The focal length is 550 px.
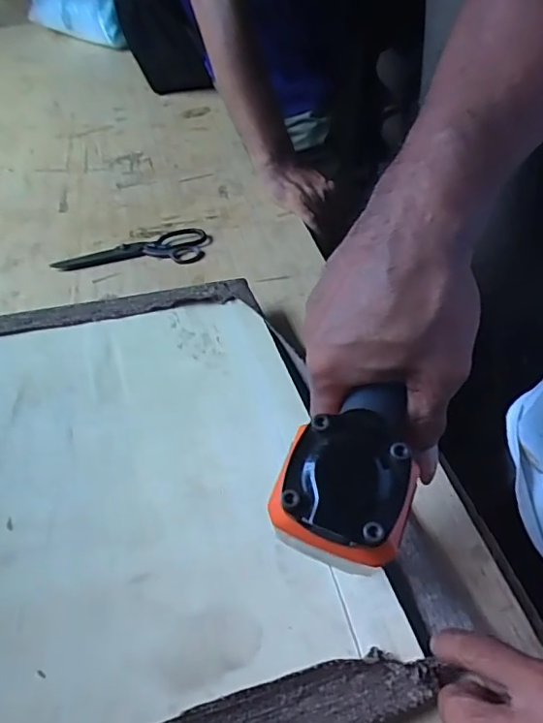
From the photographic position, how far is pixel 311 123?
3.263 feet

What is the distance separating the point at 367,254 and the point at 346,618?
226mm

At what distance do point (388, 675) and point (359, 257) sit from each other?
0.24 metres

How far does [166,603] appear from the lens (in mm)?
346

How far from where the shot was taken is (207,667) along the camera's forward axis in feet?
1.05

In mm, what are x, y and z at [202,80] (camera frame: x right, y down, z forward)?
(-129, -521, 1021)

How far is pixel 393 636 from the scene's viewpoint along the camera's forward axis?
336 mm

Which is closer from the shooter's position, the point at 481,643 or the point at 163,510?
the point at 481,643

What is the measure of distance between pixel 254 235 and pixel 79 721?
21.12 inches

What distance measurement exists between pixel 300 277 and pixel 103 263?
24.5cm

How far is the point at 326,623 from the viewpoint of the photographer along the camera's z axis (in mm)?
341

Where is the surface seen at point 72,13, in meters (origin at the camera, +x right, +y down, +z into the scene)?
(-0.446, -0.780, 1.230)

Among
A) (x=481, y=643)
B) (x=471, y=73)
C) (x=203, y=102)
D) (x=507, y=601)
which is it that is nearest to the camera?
(x=471, y=73)

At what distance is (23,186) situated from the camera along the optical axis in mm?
840

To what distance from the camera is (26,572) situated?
1.152 ft

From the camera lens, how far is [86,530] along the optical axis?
0.37 metres

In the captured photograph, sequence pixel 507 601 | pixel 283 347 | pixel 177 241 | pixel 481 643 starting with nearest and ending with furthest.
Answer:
pixel 481 643
pixel 507 601
pixel 283 347
pixel 177 241

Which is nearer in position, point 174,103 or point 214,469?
point 214,469

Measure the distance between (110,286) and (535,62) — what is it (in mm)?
515

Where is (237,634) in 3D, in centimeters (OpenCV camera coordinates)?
(-2.1, 16.7, 33.7)

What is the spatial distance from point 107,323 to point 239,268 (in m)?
0.20

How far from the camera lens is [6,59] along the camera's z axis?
1.23 metres

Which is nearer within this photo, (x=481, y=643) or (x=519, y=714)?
(x=519, y=714)
